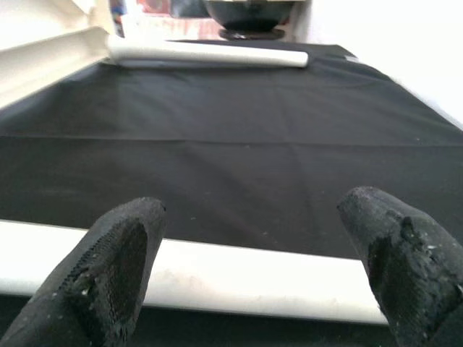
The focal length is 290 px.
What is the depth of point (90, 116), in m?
0.42
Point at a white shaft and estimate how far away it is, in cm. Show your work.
Location: (123, 48)
Edge pixels: (108, 48), (306, 65)
Size in pixels = sqrt((306 - 108)**2 + (65 - 48)**2) = 199 px
Real size ~ 42.0 cm
Depth = focal length * real size / size in pixels = 290 * 42.0 / 199 = 61.2 cm
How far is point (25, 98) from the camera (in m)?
0.45
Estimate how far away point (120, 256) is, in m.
0.07
